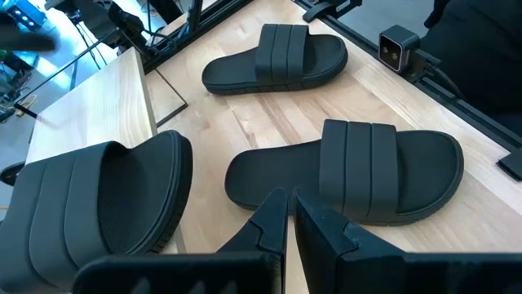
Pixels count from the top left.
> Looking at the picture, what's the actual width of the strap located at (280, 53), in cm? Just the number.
7.3
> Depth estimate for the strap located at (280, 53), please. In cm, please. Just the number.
40.0
